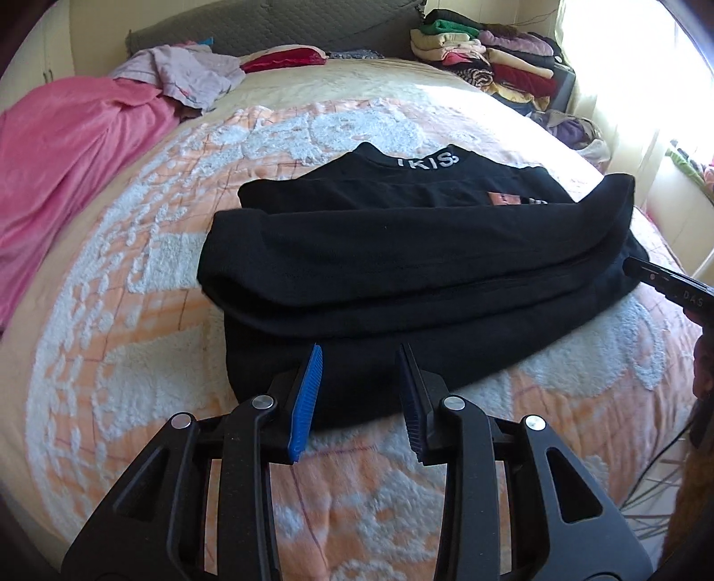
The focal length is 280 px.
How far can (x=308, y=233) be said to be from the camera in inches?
5.97

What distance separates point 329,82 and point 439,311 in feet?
2.91

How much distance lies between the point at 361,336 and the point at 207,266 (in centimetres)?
8.9

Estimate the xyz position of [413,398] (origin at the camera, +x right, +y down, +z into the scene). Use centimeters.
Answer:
(1.8, 3.6, 8.1)

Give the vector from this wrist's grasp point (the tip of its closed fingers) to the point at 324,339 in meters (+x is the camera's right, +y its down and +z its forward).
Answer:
(-0.016, -0.006, 0.011)

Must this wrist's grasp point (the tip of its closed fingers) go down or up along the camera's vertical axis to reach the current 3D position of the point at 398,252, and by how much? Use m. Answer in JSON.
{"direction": "up", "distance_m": 0.054}

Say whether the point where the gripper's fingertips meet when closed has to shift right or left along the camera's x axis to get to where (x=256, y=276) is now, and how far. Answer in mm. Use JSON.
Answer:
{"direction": "left", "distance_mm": 50}

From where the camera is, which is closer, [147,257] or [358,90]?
[147,257]

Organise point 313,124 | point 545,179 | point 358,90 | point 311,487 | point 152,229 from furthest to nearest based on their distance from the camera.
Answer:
point 358,90
point 313,124
point 545,179
point 152,229
point 311,487

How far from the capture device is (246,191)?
0.22 meters

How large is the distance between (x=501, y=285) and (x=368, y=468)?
137 mm

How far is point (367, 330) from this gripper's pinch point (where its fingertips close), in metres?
0.02

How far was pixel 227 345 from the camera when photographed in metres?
0.14

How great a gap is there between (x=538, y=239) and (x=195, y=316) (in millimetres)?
263

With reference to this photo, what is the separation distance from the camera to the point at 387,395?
0.438ft

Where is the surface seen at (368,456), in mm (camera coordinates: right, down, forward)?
(6, 91, 126)

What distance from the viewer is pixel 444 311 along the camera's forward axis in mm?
152

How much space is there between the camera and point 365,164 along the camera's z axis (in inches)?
10.81

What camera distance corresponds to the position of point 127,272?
0.655 ft

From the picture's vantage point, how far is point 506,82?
1.15 meters

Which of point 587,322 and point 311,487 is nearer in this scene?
point 311,487

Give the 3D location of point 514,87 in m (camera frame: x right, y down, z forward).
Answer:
(0.980, -1.223, 1.166)

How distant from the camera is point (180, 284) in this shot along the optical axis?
194mm

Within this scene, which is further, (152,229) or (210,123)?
(210,123)

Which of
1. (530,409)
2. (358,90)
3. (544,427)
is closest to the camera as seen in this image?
(544,427)

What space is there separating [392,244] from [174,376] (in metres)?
0.16

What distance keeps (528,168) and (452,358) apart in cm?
33.6
